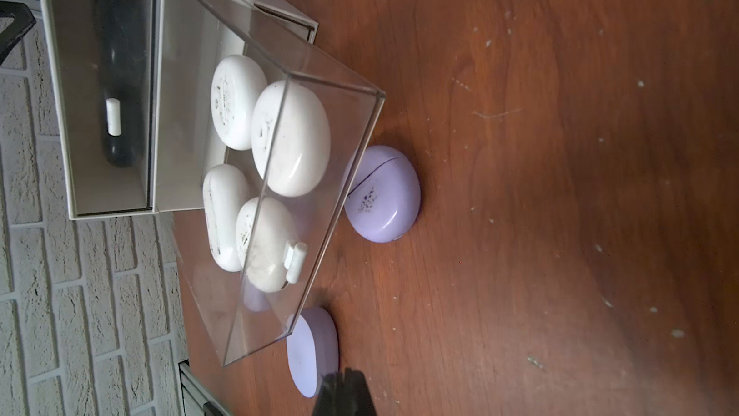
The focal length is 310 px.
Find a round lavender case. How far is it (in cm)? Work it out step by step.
Pixel: (382, 204)
Endpoints: (370, 240), (401, 153)
Apparent span = sqrt((401 - 370)^2 + (240 - 153)^2) = 92 px
Physical span: about 4.5 cm
Depth = focal length * physical span / apparent span = 310 * 4.5 / 92 = 15.2 cm
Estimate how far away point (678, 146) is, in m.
0.090
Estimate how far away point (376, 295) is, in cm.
19.2
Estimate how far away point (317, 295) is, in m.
0.241
